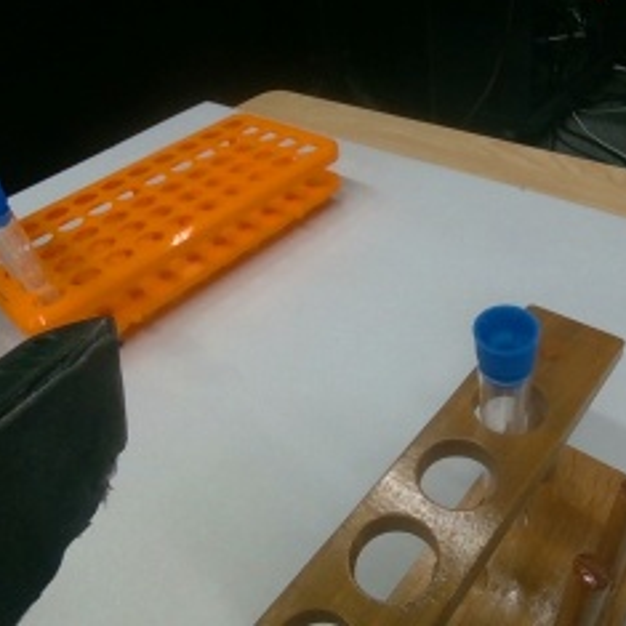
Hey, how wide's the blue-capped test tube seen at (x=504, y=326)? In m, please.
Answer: approx. 0.013 meters
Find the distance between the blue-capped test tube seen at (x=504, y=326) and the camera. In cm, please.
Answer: approx. 15.2 centimeters
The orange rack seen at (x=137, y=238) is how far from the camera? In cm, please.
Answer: approx. 36.0 centimeters
